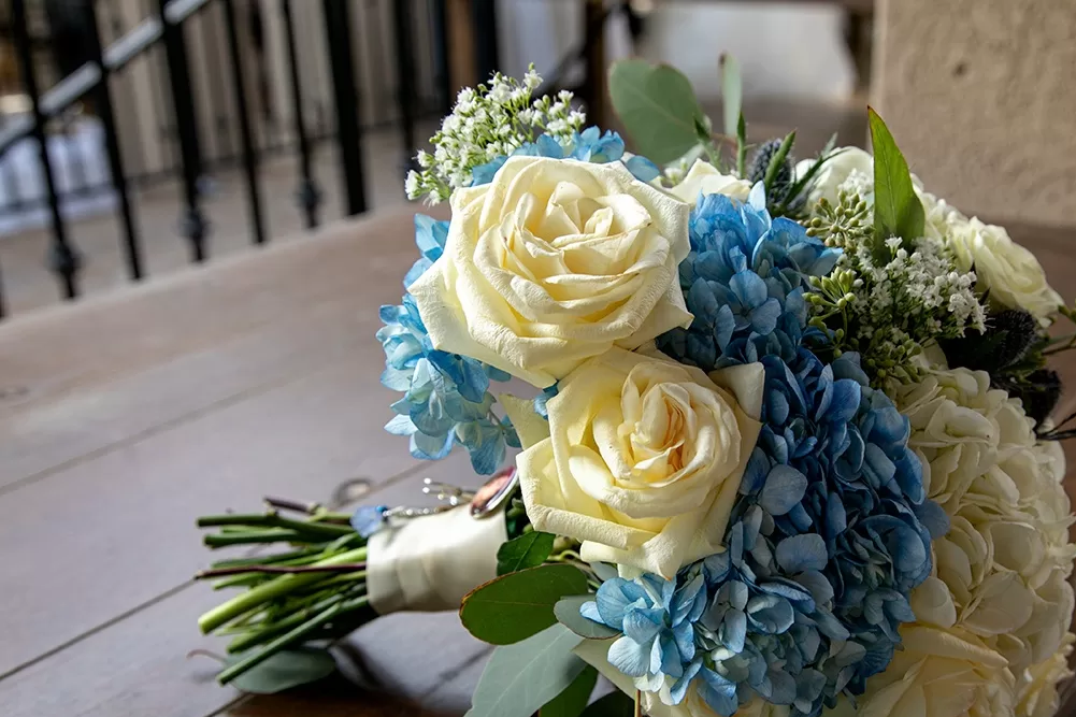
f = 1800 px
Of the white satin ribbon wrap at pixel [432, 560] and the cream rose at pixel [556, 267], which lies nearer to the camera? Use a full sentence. Out of the white satin ribbon wrap at pixel [432, 560] and the cream rose at pixel [556, 267], closest to the camera is the cream rose.
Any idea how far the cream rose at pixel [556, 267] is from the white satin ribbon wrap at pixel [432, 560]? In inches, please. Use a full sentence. The white satin ribbon wrap at pixel [432, 560] lies at a distance from the cream rose at pixel [556, 267] of about 8.1 inches.
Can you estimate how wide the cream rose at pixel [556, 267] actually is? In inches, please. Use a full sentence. For the cream rose at pixel [556, 267], the width is 3.3 inches.
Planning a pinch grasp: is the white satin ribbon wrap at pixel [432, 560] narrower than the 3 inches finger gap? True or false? True.
